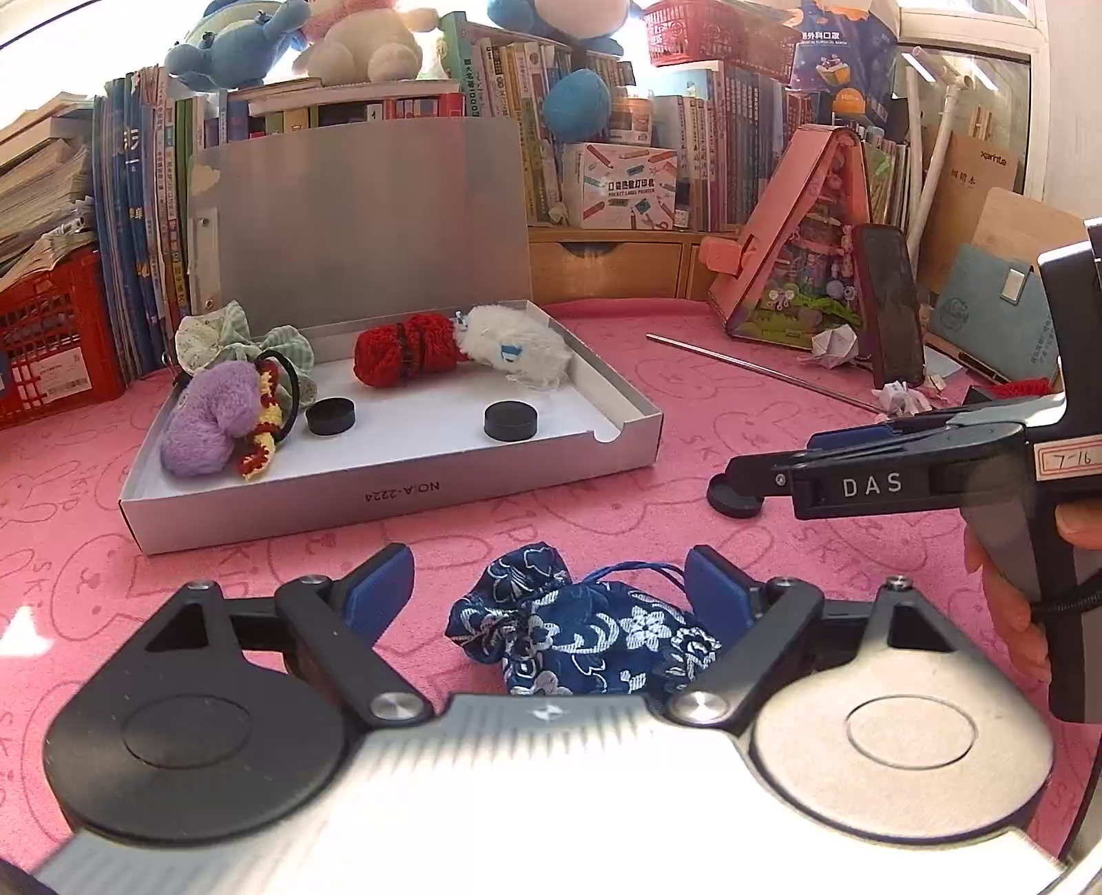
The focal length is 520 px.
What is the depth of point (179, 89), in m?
0.293
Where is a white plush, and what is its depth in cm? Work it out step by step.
Pixel: (499, 337)
Edge pixels: (458, 318), (566, 366)
Span in pixels = √((566 − 458)² + (366 − 318)²) = 118 px
Real span ≈ 8.6 cm
Distance = focal length × real span ÷ span in pixels = 520 × 8.6 ÷ 118 = 37.9 cm
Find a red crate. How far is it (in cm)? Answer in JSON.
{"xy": [682, 29], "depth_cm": 47.9}
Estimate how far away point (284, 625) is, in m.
0.083
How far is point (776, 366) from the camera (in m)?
0.448
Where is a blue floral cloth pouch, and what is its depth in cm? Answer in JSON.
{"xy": [560, 635], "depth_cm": 15.4}
